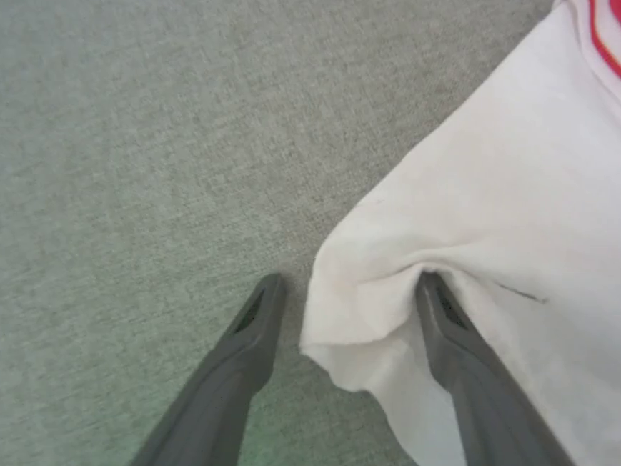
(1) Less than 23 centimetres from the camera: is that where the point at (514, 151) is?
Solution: Yes.
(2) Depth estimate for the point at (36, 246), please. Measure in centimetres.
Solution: 11.2
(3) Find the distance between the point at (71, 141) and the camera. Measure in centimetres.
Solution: 11.9
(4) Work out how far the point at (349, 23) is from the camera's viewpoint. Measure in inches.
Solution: 4.5
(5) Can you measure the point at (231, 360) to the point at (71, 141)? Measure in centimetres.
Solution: 9.2
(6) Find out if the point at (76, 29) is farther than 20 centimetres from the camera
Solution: No.
